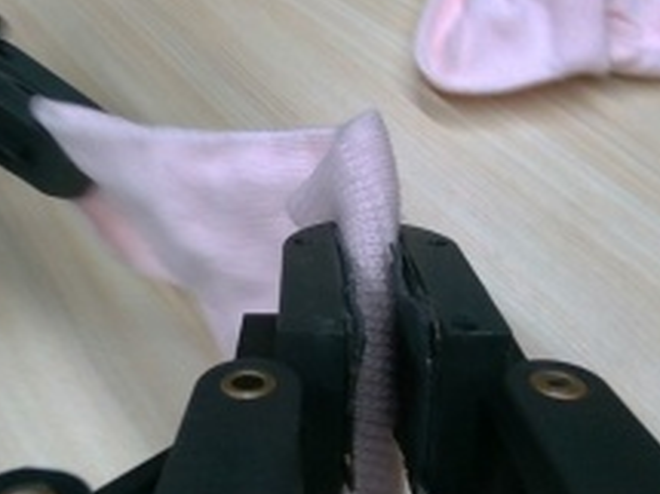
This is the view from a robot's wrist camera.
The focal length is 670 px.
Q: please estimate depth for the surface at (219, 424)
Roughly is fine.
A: Close to 6 centimeters.
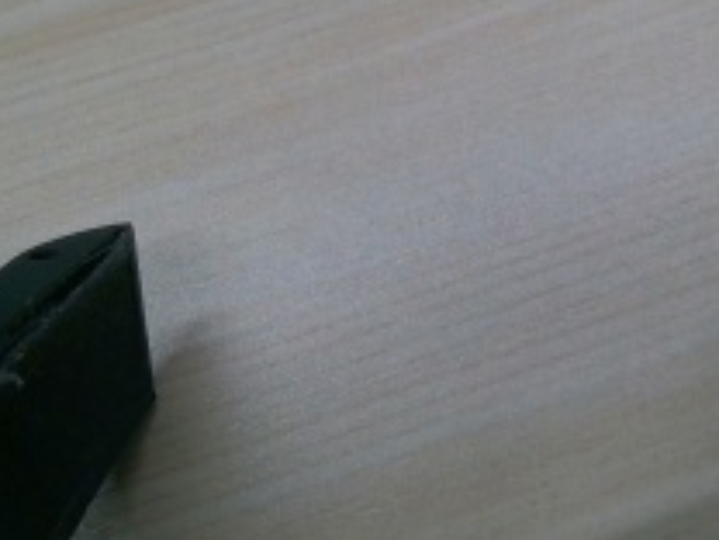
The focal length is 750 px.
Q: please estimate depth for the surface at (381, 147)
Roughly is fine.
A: Close to 11 centimeters.
